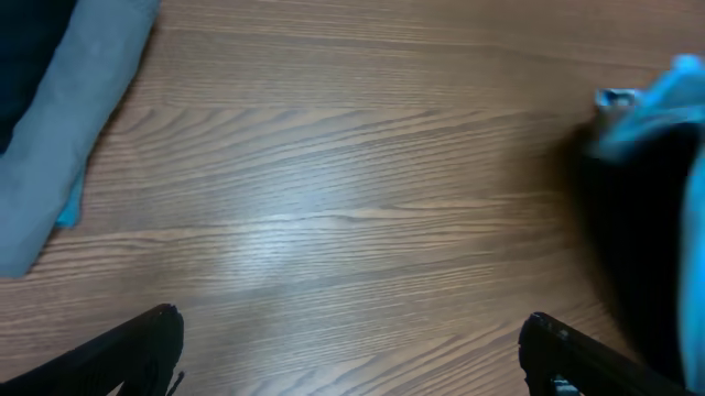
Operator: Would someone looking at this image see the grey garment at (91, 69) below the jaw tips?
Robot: no
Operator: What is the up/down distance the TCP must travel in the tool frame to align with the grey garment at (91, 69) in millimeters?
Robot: up: 40mm
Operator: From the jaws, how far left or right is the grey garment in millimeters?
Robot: left: 213mm
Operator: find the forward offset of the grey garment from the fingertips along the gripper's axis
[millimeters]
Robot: 235mm
